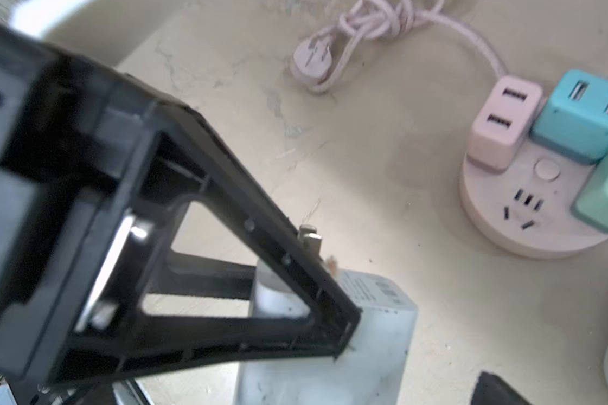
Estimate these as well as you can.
> Compared with panning right, does panning the camera left carry less or more chance of the round button seen at (545, 168) blocking the middle of the view?
less
> Should someone who says the plug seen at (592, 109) appears left of the gripper in the wrist camera view be corrected?
yes
